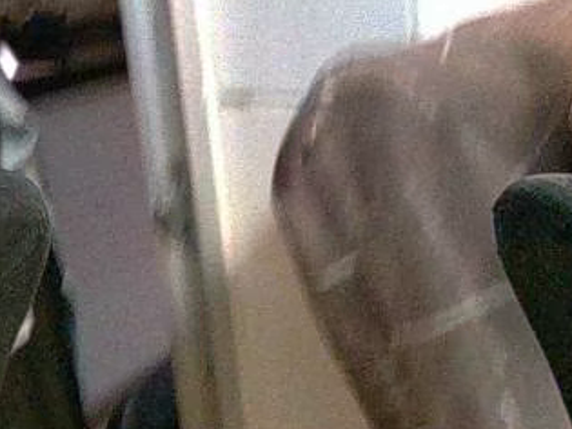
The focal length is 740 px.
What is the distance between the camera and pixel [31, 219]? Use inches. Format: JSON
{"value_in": 3.7}
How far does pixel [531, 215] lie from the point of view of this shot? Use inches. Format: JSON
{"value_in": 3.9}
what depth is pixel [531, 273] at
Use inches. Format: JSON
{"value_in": 4.0}
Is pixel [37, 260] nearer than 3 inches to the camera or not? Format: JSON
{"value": false}
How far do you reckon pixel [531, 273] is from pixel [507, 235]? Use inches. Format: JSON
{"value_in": 0.3}
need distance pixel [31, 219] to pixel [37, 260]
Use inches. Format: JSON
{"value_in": 0.3}
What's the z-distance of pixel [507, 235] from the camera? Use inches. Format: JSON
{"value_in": 4.2}
